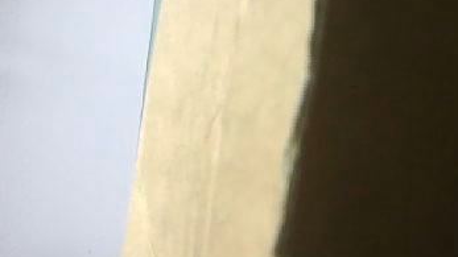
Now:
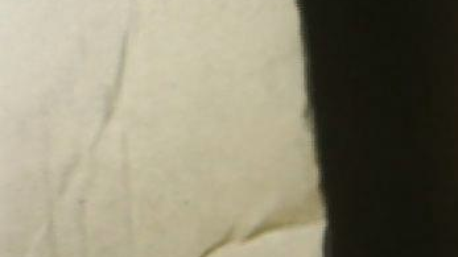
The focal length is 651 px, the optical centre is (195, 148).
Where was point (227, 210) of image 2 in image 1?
moved
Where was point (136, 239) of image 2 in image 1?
moved
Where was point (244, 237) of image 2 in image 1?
moved
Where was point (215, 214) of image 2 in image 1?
moved
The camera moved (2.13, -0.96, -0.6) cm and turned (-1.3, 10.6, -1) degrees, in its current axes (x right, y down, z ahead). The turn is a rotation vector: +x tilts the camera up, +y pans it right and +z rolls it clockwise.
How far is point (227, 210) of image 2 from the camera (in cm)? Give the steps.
Same point in image 1: it moved, so can't triangulate
Depth by eye ≈ 10.2 cm
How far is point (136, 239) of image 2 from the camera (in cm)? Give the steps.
Same point in image 1: it moved, so can't triangulate
Depth by eye ≈ 11.3 cm
